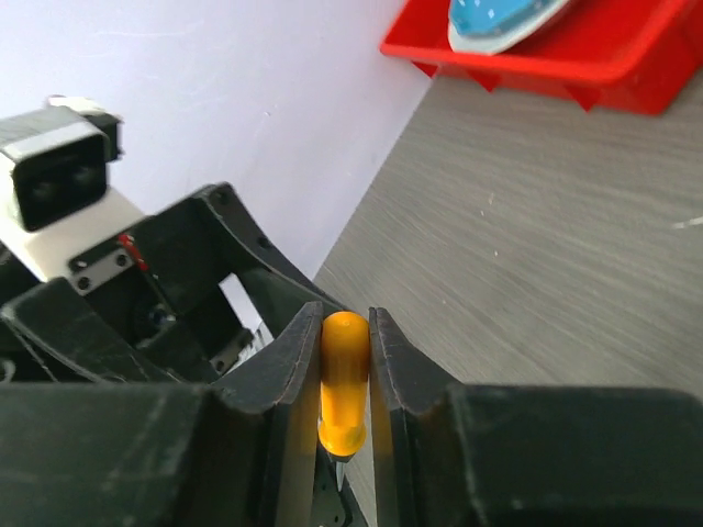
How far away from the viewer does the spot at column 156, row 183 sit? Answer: Its depth is about 61.5 cm.
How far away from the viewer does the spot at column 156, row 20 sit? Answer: Its depth is about 53.6 cm.
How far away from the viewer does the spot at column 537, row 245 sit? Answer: Its depth is about 37.9 cm.
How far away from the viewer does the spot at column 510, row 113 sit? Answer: Its depth is about 46.7 cm.
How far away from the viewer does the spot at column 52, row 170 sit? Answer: Its depth is about 17.5 cm.
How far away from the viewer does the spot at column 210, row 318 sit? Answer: Its depth is about 24.2 cm.
